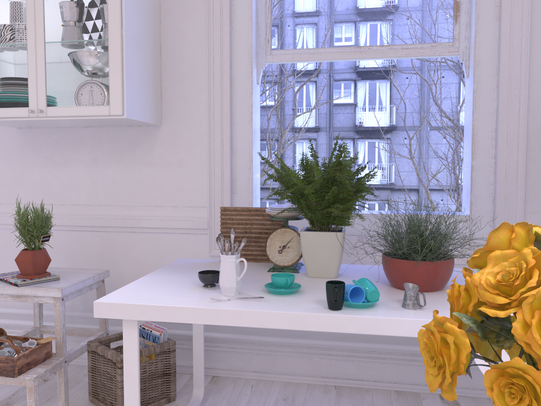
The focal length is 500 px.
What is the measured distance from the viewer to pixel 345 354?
240 cm

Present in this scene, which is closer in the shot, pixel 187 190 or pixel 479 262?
pixel 479 262

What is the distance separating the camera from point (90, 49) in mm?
2111

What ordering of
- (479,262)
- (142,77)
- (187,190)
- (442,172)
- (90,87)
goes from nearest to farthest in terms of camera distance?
(479,262) < (90,87) < (142,77) < (187,190) < (442,172)

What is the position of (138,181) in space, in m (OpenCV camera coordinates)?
(-0.67, -0.11, 2.54)

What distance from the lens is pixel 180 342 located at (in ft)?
8.36

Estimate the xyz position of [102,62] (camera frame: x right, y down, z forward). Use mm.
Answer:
(-712, -599, 2105)

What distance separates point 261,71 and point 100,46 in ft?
2.63

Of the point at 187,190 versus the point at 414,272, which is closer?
the point at 414,272

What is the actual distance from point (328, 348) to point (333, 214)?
0.90 metres

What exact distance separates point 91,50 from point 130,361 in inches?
51.8

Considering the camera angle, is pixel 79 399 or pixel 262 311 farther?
pixel 79 399

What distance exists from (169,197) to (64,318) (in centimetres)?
76

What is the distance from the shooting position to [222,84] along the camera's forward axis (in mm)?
2423

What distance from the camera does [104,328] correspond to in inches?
93.6

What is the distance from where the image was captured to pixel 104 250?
2598 mm

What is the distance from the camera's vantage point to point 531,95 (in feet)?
7.16

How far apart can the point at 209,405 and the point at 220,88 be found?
4.78 ft

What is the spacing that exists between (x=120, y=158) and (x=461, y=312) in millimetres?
2297

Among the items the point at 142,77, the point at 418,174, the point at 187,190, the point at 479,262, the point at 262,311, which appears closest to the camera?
the point at 479,262

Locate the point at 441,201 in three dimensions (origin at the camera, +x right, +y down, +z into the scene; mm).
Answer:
(1884, -19, 5486)

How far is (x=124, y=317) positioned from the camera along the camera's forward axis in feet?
4.90

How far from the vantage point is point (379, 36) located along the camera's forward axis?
242 cm
